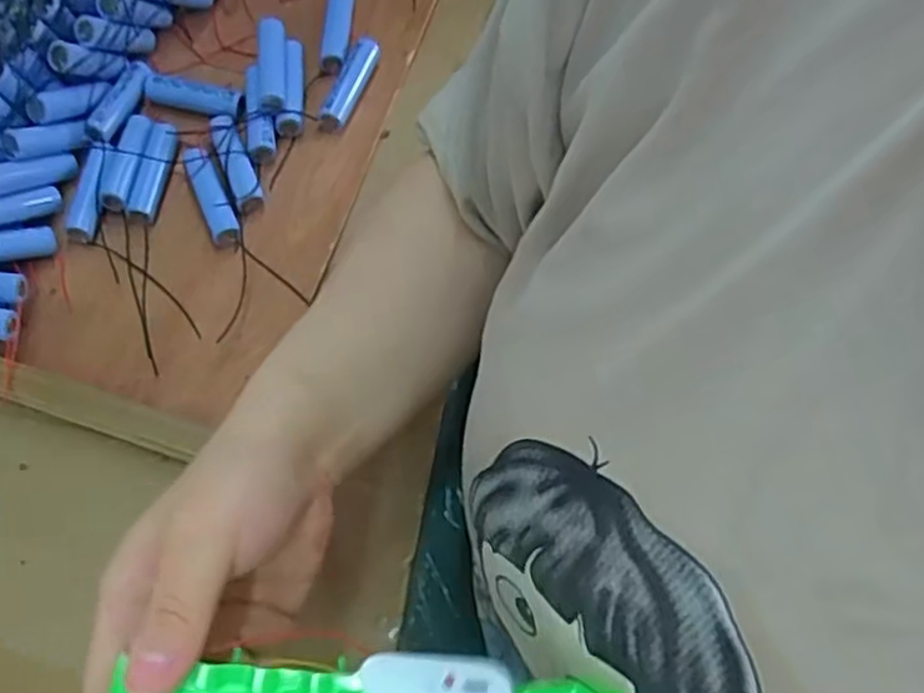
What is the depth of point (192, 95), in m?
0.527
